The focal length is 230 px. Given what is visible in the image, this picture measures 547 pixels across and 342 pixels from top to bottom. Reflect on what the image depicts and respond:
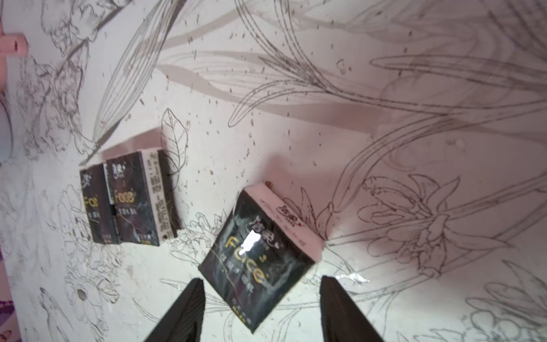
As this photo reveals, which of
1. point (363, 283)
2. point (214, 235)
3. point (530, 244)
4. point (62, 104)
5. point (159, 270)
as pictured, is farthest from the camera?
point (62, 104)

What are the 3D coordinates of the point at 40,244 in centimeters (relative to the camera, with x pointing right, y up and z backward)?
(-34.5, -10.1, -32.4)

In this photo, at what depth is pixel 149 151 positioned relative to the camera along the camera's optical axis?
15.4cm

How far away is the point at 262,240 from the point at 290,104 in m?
0.066

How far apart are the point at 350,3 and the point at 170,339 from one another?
0.442 feet

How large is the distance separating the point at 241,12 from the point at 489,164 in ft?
0.432

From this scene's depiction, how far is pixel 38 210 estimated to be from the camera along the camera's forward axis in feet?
1.019

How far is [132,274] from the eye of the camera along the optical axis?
218mm

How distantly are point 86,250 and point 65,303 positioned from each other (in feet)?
0.403

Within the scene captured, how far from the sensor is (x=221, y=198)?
15.1 cm

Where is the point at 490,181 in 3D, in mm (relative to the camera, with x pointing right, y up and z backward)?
(81, -3, -90)

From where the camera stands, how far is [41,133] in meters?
0.271

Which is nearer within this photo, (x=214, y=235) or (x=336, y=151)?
(x=336, y=151)

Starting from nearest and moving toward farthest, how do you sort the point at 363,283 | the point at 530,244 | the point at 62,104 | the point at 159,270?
1. the point at 530,244
2. the point at 363,283
3. the point at 159,270
4. the point at 62,104

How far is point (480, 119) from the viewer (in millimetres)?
88

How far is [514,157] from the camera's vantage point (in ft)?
0.283

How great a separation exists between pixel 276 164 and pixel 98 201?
153mm

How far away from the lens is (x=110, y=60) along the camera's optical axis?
18.5 cm

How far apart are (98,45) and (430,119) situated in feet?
0.825

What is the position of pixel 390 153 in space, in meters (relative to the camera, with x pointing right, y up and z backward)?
(0.051, 0.007, -0.103)

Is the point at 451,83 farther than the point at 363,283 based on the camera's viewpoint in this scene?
No

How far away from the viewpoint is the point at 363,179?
0.362 feet

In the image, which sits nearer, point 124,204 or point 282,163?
point 282,163
